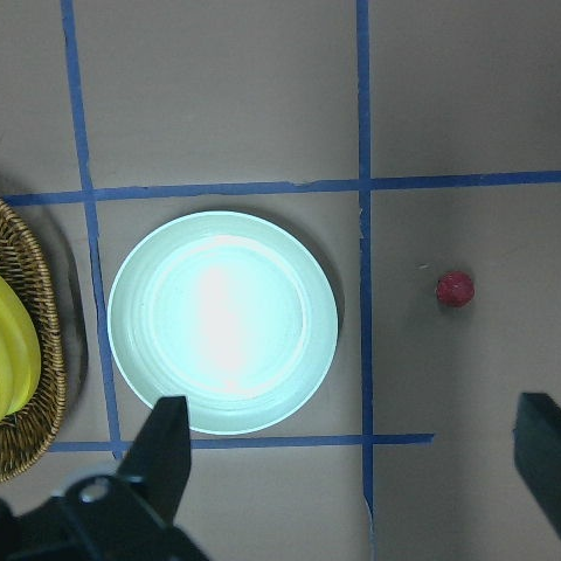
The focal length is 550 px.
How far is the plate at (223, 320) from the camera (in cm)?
46.9
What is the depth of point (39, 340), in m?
0.473
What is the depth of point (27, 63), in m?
0.449
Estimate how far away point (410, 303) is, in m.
0.486
